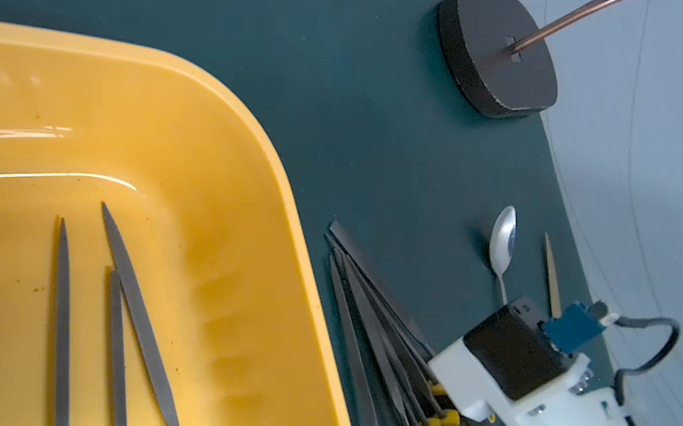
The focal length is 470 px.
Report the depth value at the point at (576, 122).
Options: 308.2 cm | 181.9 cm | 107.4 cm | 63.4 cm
63.4 cm
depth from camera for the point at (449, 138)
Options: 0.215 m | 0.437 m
0.437 m
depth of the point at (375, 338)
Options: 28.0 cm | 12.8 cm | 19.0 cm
28.0 cm
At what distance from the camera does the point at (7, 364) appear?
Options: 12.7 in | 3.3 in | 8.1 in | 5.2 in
5.2 in
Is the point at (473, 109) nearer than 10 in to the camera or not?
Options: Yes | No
No
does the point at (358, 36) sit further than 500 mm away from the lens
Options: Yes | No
No
